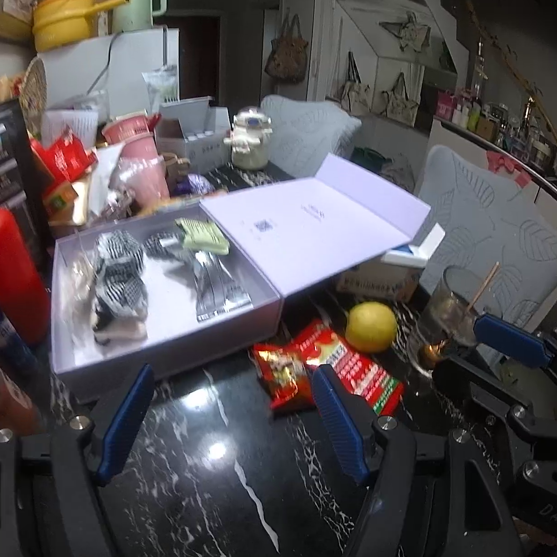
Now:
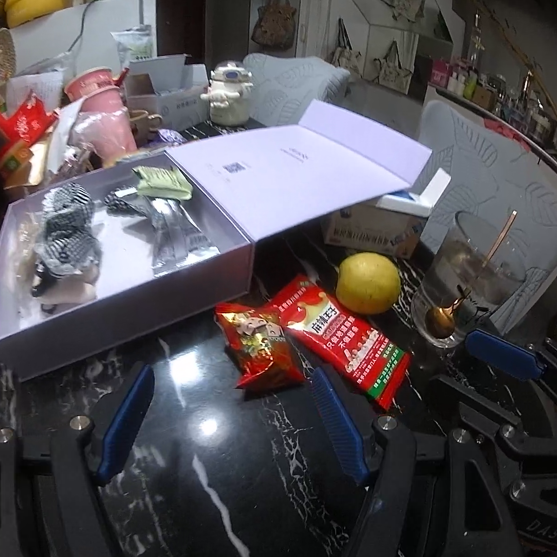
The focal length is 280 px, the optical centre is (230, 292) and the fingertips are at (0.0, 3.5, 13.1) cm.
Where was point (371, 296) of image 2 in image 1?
[373, 339]
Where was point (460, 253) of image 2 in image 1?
[448, 300]
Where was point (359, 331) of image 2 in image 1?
[363, 366]
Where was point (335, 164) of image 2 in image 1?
[347, 222]
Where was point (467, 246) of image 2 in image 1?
[452, 295]
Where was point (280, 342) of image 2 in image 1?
[302, 375]
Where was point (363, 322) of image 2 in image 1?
[366, 358]
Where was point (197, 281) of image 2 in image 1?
[235, 326]
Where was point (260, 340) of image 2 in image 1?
[288, 374]
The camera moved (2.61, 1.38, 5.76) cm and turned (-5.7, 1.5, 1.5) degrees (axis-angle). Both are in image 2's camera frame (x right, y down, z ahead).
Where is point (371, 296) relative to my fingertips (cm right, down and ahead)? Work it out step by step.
Same point in image 1: (373, 339)
Lens distortion: too large to triangulate
Estimated depth ≈ 20.6 cm
Right of the camera ≈ 11.4 cm
Down from the camera ≈ 0.3 cm
From the fingertips = (right, down, depth) − fingertips = (11.4, 0.3, 20.6) − (0.0, 3.5, 13.1) = (11.4, -3.2, 7.5) cm
Would the fingertips close on that exact spot? no
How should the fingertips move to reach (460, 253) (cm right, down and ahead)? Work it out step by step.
Same point in image 1: (448, 300)
Lens distortion: too large to triangulate
Estimated depth ≈ 16.0 cm
Right of the camera ≈ 17.8 cm
Down from the camera ≈ -3.0 cm
From the fingertips = (right, down, depth) − fingertips = (17.8, -3.0, 16.0) − (0.0, 3.5, 13.1) = (17.8, -6.5, 2.9) cm
Would the fingertips close on that exact spot? no
